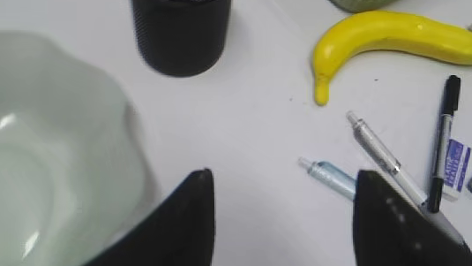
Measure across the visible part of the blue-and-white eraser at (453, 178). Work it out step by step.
Real span: about 5.1 cm
Edges: (449, 200), (460, 143)
Apparent span = sqrt((460 - 449)^2 + (200 - 143)^2) = 58 px
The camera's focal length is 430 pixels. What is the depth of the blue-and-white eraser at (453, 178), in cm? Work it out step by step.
Distance from the camera = focal length * real span / apparent span = 430 * 5.1 / 58 = 37.8 cm
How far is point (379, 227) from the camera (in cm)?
9.5
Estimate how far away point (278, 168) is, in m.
0.354
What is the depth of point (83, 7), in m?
0.392
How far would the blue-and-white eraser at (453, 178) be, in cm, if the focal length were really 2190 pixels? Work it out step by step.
Distance from the camera = focal length * real span / apparent span = 2190 * 5.1 / 58 = 192.6 cm
